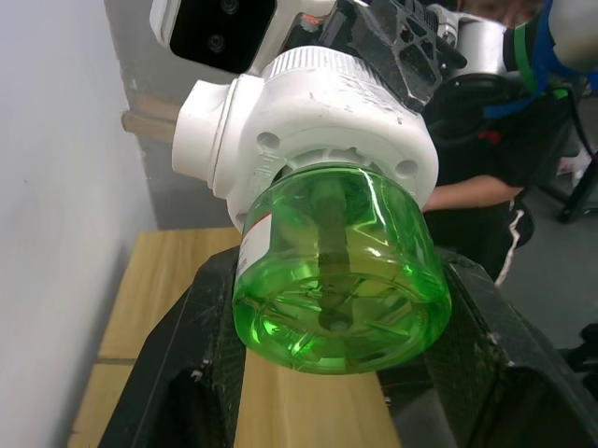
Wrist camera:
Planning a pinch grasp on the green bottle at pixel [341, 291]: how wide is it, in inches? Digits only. 1.5
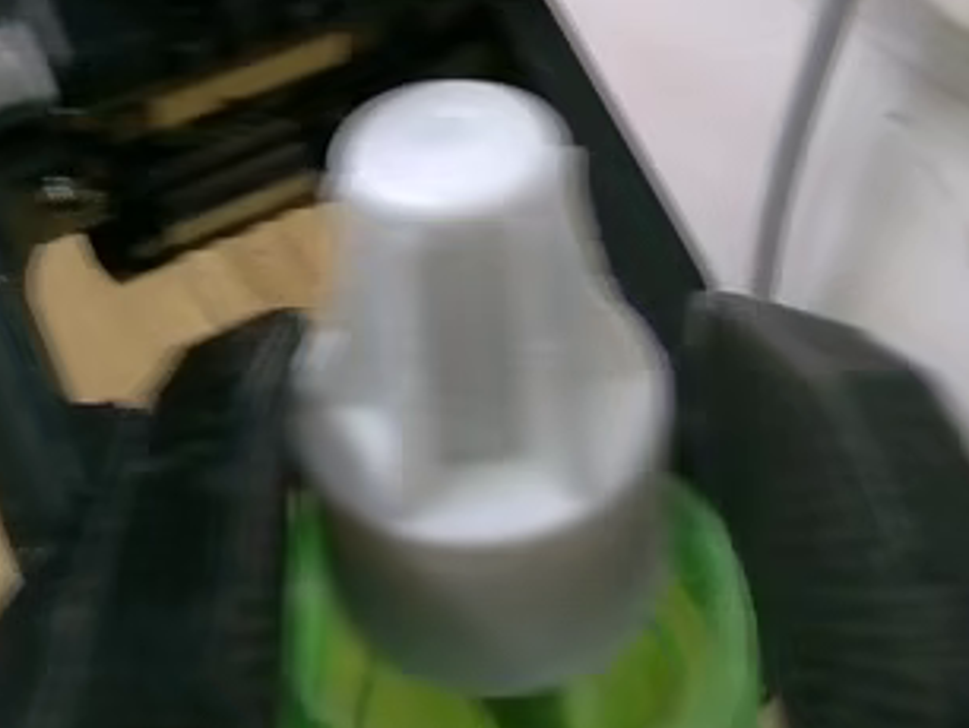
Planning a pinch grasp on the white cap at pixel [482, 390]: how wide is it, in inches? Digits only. 1.0
